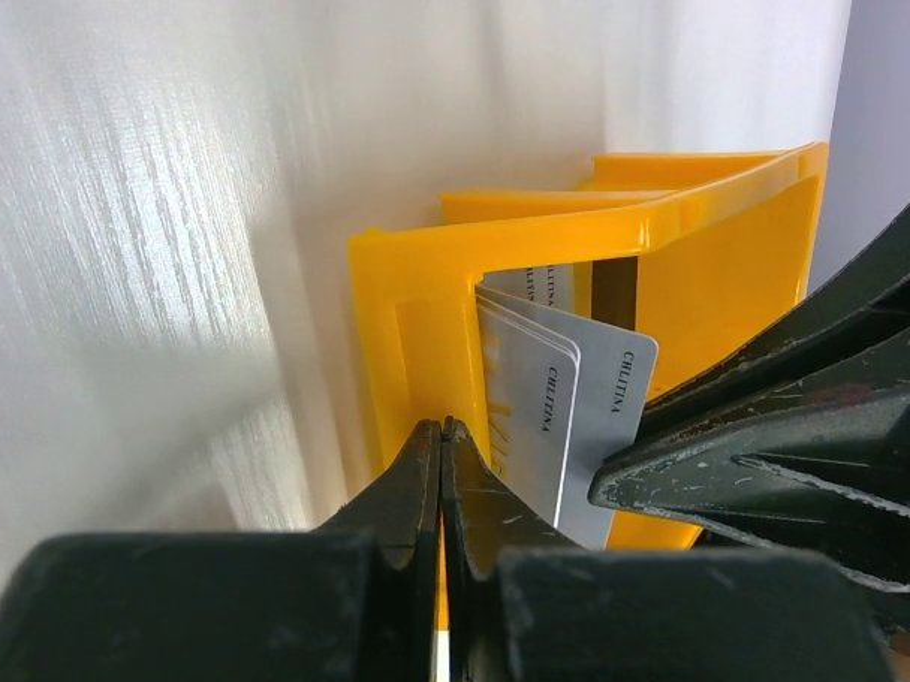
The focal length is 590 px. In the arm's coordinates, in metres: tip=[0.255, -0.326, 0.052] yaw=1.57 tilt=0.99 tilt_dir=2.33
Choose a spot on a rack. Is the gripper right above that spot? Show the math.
Rack: pixel (401, 329)
Spot straight below the gripper: (347, 402)
Error right in the image ≈ -0.008 m (as if seen from straight overhead; perspective puts the point's pixel right of the landing spot)
Error up in the image ≈ 0.028 m
Image right, in the arm's axes = (cos(yaw), sin(yaw)) = (cos(1.57), sin(1.57)) = (0.001, 1.000)
Image up, in the arm's axes = (-sin(yaw), cos(yaw)) = (-1.000, 0.001)
Move = error right × image right + error up × image up = -0.008 × (0.001, 1.000) + 0.028 × (-1.000, 0.001) = (-0.028, -0.008) m
New position = tip + move = (0.255, -0.326) + (-0.028, -0.008) = (0.227, -0.334) m
Length of the move = √((-0.028)² + (-0.008)²) = 0.029 m
Lined up (within 0.02 m)? 0.029 ≥ 0.02, so no
